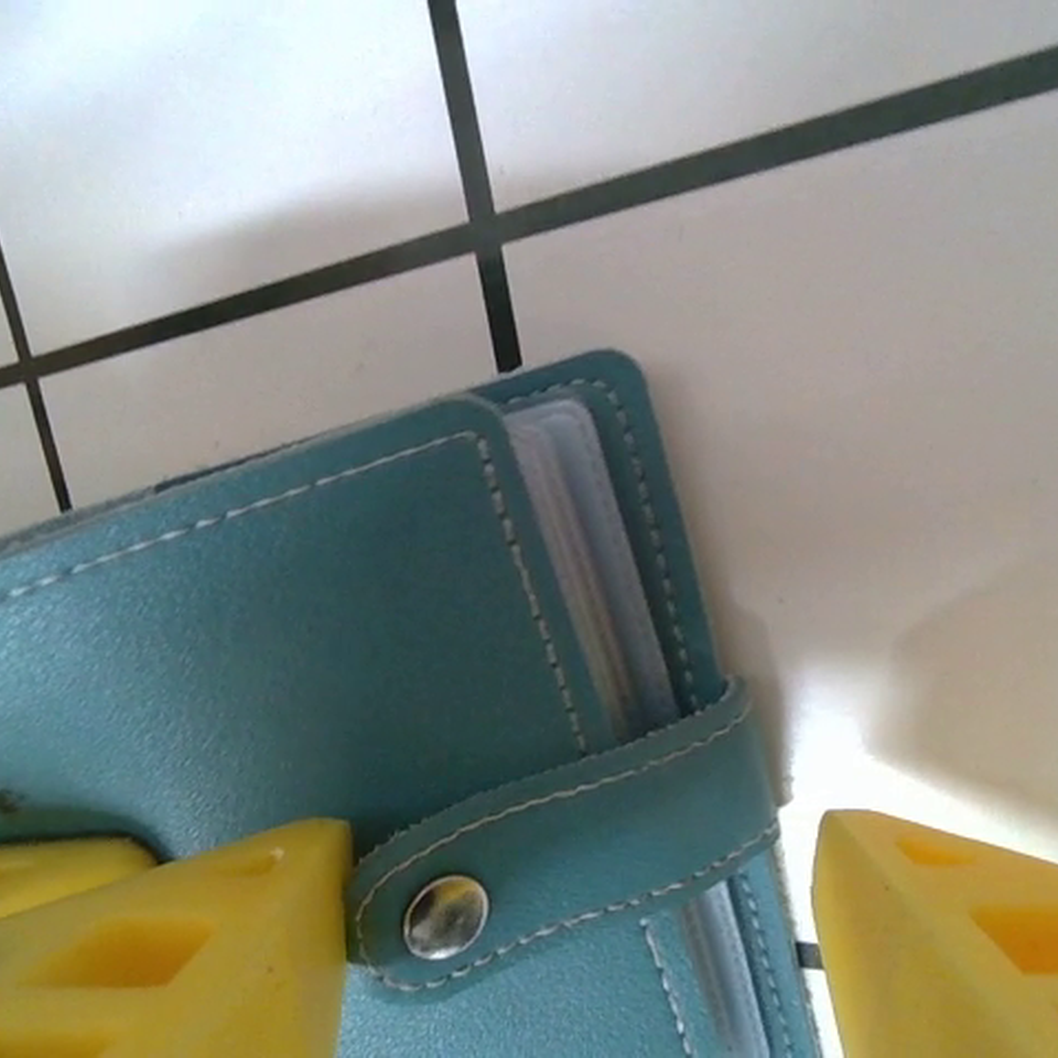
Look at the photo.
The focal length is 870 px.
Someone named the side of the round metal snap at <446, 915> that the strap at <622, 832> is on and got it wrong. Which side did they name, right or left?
Left.
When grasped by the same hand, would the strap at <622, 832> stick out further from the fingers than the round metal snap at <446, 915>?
Yes.
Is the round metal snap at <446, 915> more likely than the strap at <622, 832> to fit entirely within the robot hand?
Yes.
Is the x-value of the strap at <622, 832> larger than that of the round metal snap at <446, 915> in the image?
Yes.
